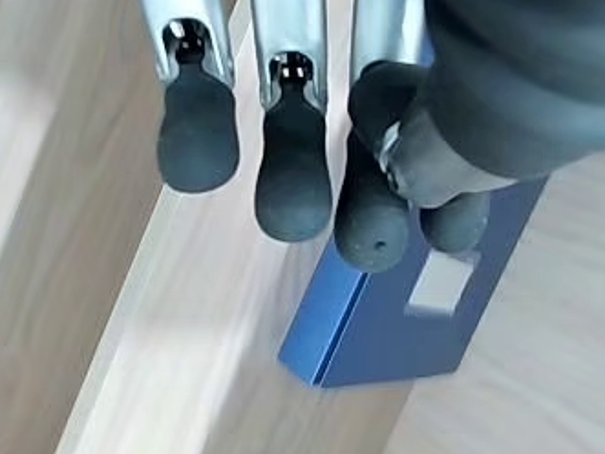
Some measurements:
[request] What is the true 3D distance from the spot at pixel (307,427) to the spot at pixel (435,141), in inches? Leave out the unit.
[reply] 15.4
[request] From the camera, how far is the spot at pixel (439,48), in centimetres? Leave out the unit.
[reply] 7.8
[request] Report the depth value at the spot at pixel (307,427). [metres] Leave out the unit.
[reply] 0.443
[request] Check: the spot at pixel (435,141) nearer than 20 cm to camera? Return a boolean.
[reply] true
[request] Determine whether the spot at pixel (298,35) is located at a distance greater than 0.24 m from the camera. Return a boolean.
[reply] false
